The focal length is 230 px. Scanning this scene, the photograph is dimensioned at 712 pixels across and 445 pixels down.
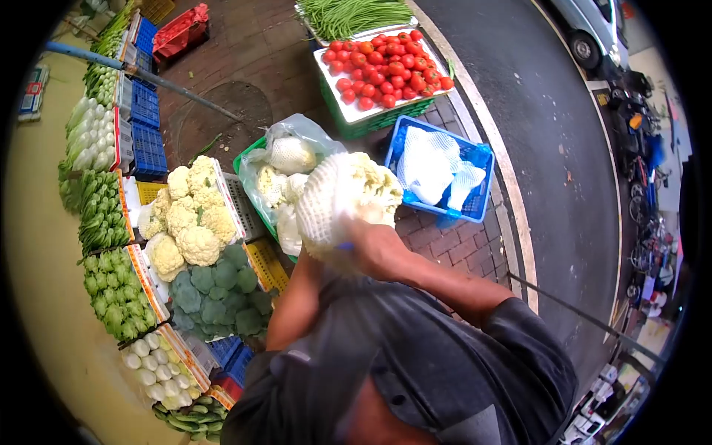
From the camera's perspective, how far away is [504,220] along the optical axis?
1418 mm

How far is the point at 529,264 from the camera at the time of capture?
5.120 ft

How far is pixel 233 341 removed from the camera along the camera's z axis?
1289mm

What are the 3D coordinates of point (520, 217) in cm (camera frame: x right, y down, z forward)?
(145.0, 2.4, 154.9)

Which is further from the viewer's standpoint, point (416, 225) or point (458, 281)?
point (416, 225)

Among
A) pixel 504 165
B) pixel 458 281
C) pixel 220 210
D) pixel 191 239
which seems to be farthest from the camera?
pixel 504 165

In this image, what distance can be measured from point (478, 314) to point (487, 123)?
5.713 feet

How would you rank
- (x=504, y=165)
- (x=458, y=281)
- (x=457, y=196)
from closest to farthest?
(x=458, y=281) → (x=457, y=196) → (x=504, y=165)

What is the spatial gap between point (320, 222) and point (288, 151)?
69.2cm

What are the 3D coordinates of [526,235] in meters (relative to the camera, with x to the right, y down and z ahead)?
(1.536, 0.188, 1.553)

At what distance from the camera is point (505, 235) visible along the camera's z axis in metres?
1.429

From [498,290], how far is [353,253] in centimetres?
27.0

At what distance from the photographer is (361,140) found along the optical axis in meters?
1.326

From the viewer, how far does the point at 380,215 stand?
1.425ft

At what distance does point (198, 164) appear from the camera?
2.876ft

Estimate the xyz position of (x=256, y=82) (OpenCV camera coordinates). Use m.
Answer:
(-0.647, -0.905, 1.280)

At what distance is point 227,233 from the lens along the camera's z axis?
0.947 metres

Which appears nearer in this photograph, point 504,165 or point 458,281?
point 458,281

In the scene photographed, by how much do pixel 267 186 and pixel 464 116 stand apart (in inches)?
54.32

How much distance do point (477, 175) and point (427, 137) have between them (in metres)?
0.324

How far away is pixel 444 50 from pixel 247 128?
169.9cm

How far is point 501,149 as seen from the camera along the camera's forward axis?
1.495 metres

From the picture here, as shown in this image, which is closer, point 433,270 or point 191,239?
point 433,270
